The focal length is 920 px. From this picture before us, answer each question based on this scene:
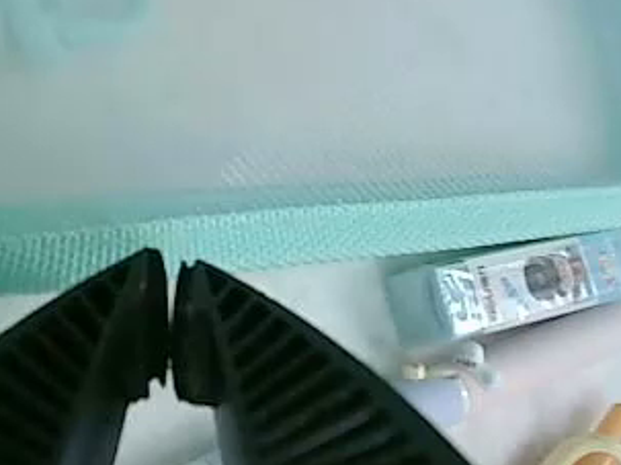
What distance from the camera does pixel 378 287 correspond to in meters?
0.196

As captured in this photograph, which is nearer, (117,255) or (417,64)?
(117,255)

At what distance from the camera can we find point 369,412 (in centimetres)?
9.9

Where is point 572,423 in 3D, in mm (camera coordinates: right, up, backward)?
(58, -42, -218)

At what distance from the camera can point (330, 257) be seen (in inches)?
6.32

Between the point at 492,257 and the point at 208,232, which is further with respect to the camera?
the point at 492,257

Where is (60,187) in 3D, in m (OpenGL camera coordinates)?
(-0.045, 0.008, -0.162)

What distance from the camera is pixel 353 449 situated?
9.4 centimetres

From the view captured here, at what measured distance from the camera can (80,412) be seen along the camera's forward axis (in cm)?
9.9

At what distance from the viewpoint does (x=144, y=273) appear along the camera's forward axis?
12.2cm

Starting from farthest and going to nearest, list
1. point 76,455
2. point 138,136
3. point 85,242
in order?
point 138,136 > point 85,242 > point 76,455

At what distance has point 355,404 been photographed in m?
0.100

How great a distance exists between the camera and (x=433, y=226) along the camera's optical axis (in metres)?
0.177

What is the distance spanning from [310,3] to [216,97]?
0.035 metres

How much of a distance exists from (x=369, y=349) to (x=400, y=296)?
0.013 meters

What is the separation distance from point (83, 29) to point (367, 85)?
6.7 cm

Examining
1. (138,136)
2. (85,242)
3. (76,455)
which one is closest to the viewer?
(76,455)

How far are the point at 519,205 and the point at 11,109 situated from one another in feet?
0.341

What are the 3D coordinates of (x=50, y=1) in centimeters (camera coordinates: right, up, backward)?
(-4.9, 4.4, -16.8)

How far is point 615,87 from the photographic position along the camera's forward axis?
25.0 centimetres

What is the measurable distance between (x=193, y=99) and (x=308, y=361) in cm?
8.8
